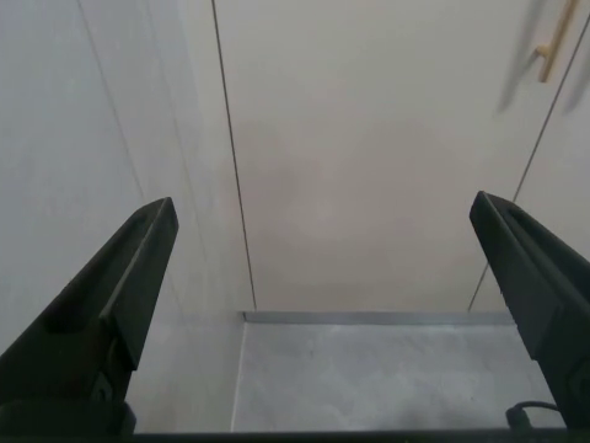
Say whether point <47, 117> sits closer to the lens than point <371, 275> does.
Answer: Yes
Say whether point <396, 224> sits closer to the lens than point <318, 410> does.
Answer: Yes
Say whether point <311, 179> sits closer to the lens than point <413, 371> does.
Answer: Yes
